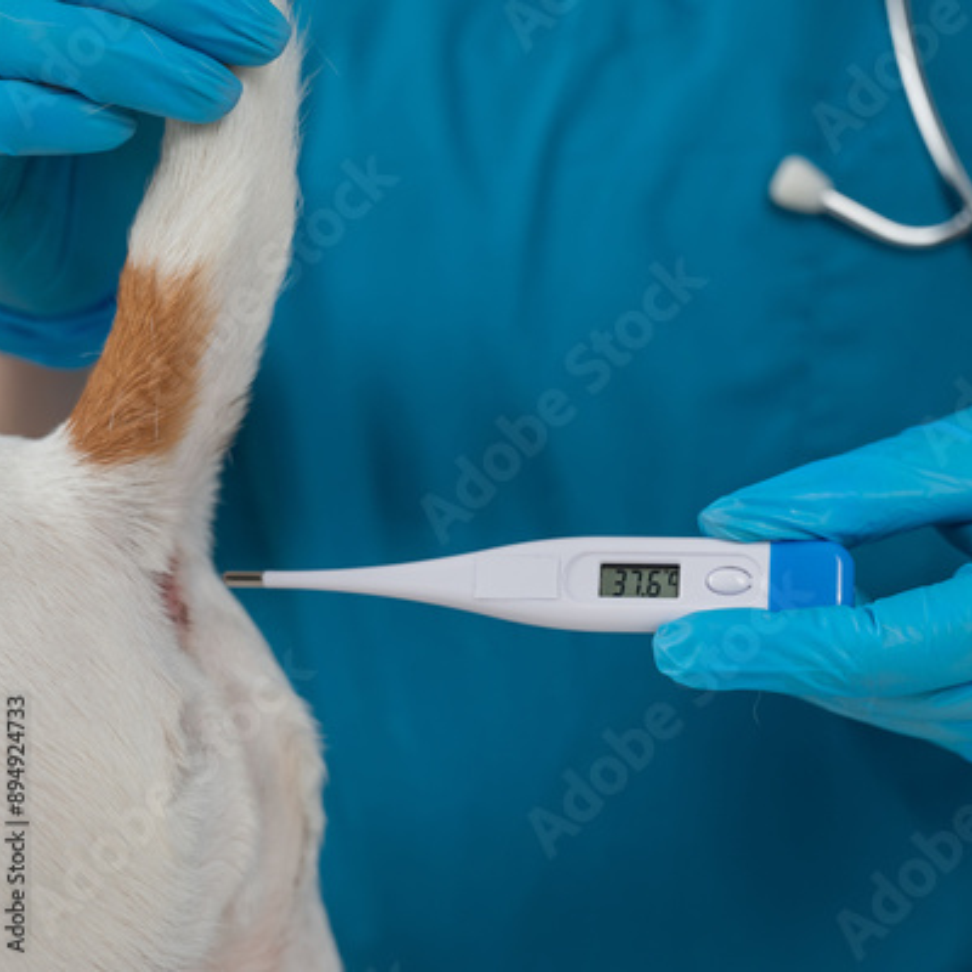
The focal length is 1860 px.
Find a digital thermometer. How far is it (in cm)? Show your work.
Pixel: (598, 581)
Opposite edges: (229, 581), (851, 577)
Size in pixels = √((851 − 229)² + (581 − 577)²) = 622 px
True size ≈ 12.4 cm
Depth = focal length × true size / size in pixels = 1860 × 12.4 / 622 = 37.1 cm
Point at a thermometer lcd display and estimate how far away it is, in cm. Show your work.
Pixel: (640, 579)
Opposite edges: (601, 581), (679, 579)
Size in pixels = √((679 − 601)² + (581 − 579)²) = 78 px
True size ≈ 1.6 cm
Depth = focal length × true size / size in pixels = 1860 × 1.6 / 78 = 38.2 cm
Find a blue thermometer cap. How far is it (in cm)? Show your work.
Pixel: (810, 574)
Opposite edges: (769, 577), (854, 574)
Size in pixels = √((854 − 769)² + (577 − 574)²) = 85 px
True size ≈ 1.7 cm
Depth = focal length × true size / size in pixels = 1860 × 1.7 / 85 = 37.2 cm
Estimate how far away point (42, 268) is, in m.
0.433
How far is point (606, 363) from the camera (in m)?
0.447
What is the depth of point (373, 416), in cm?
44.8
